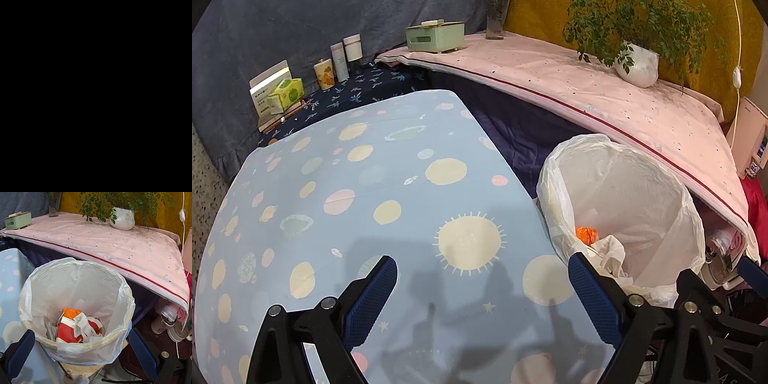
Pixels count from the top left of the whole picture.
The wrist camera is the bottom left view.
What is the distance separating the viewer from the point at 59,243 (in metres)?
0.39

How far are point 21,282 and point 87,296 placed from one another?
0.721ft

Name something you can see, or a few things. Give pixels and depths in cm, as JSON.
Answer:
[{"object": "pink-covered shelf", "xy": [109, 243], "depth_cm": 42.2}, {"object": "white plastic bag", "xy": [125, 296], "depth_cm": 25.5}, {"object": "orange wrapper", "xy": [71, 313], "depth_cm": 37.3}, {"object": "green tissue box", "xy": [17, 221], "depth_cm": 55.1}, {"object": "potted plant", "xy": [122, 218], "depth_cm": 56.8}, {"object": "flower vase", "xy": [53, 204], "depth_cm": 88.0}]

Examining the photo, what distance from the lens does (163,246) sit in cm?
52.4

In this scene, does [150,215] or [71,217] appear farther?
[71,217]

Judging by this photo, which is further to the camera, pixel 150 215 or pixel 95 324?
pixel 150 215

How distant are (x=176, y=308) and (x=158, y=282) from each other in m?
0.10

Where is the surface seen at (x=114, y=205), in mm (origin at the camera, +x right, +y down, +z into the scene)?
(138, -531, 612)

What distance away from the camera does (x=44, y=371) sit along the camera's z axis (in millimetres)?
136

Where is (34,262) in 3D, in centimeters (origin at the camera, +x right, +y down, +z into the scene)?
(-48.0, -21.4, 81.0)

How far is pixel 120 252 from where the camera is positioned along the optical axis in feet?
1.20

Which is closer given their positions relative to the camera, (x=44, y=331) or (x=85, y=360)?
(x=85, y=360)

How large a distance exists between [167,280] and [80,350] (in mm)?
273

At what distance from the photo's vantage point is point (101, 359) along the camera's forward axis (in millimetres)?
195

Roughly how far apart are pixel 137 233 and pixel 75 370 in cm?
74.3

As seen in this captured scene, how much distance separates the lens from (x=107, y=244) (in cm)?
40.6

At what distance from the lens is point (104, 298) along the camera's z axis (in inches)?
14.13

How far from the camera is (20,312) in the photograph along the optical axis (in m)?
0.18
